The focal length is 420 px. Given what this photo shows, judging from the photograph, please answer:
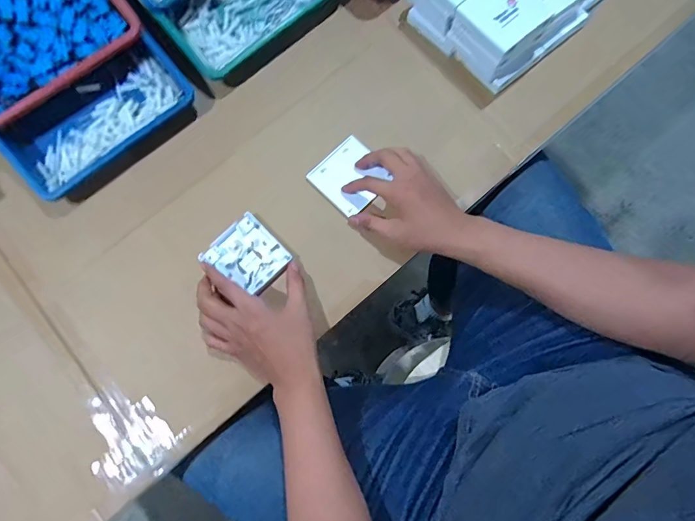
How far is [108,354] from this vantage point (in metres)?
0.53

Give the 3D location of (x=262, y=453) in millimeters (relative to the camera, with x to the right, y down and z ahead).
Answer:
(-103, 233, 512)

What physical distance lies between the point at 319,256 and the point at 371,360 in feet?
2.10

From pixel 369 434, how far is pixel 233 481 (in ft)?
0.59

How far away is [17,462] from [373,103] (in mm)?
636

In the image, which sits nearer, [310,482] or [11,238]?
[310,482]

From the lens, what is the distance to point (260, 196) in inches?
24.77

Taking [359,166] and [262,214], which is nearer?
[359,166]

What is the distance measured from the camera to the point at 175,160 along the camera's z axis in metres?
0.59

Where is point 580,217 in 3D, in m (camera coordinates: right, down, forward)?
(0.317, -0.059, 0.577)

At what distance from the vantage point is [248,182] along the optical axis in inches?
24.64

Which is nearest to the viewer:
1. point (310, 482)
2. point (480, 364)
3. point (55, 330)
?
point (310, 482)

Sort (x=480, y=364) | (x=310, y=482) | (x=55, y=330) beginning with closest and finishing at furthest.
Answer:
(x=310, y=482), (x=480, y=364), (x=55, y=330)

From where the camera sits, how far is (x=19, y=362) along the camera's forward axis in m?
0.53

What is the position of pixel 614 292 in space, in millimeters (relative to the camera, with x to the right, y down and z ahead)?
(257, 31, 409)

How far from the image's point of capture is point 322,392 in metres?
0.46

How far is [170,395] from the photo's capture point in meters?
0.52

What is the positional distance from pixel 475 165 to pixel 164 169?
43.1 centimetres

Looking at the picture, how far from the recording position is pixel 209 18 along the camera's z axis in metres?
0.58

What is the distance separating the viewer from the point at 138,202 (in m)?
0.58

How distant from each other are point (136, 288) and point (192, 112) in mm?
254

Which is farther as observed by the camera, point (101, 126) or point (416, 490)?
point (101, 126)

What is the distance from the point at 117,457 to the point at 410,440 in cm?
34.7
